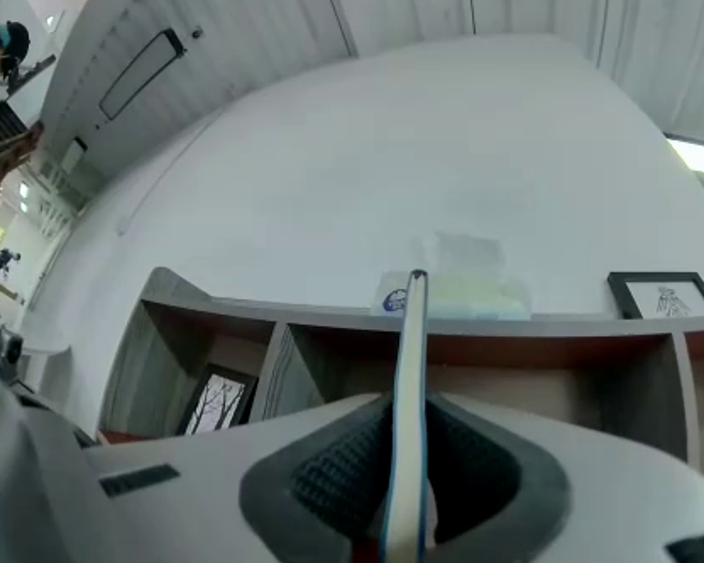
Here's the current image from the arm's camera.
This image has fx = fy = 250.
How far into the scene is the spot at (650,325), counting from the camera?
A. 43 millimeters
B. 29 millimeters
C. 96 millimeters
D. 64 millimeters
C. 96 millimeters
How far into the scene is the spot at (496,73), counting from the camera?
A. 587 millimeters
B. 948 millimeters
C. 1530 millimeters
A. 587 millimeters
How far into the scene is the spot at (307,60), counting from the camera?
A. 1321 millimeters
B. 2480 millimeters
A. 1321 millimeters
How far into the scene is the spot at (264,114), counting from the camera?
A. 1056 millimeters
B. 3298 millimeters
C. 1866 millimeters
A. 1056 millimeters
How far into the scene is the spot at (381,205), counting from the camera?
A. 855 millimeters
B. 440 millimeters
B. 440 millimeters
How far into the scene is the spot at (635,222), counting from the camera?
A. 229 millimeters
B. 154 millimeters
A. 229 millimeters
